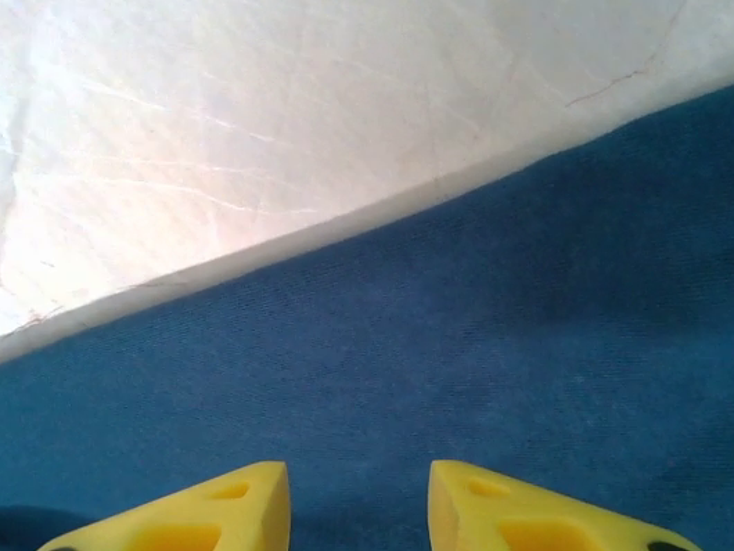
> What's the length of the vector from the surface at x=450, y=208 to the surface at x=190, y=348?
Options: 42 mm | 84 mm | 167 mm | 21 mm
84 mm
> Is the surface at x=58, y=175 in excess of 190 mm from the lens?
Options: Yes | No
No
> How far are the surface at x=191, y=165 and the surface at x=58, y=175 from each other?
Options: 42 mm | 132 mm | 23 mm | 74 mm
42 mm
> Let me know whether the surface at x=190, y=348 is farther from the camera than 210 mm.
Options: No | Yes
No
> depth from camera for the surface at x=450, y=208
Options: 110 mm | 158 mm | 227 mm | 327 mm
110 mm
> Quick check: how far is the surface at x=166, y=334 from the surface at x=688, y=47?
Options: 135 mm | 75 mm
135 mm
